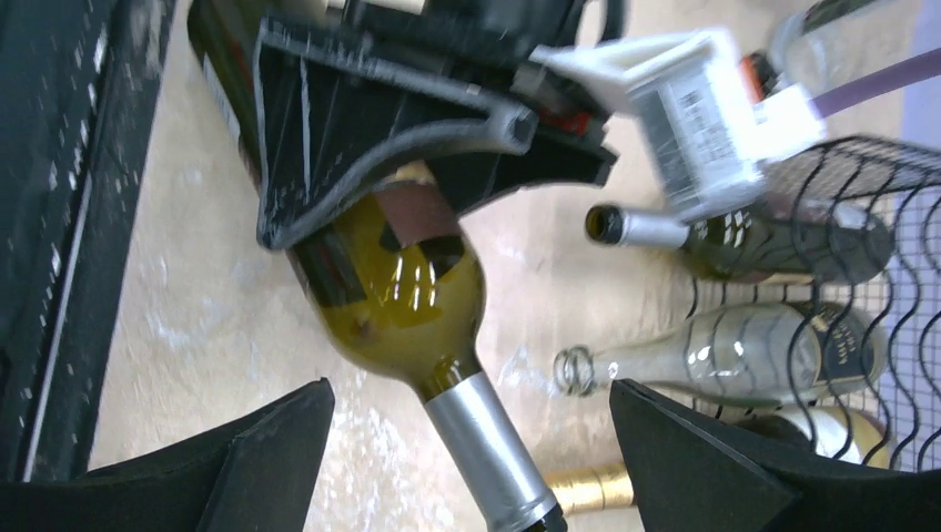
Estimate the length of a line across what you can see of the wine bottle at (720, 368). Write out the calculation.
Real span ≈ 6.8 cm
Edges: (714, 309), (724, 402)
Span in pixels = √((724 - 714)² + (402 - 309)²) = 94 px
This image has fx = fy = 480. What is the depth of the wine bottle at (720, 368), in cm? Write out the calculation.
Distance = focal length × real span / span in pixels = 480 × 6.8 / 94 = 34.7 cm
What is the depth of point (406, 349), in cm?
18.5
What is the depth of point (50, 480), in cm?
24.8
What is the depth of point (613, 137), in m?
0.39
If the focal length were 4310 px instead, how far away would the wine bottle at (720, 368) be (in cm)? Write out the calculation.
Distance = focal length × real span / span in pixels = 4310 × 6.8 / 94 = 311.8 cm
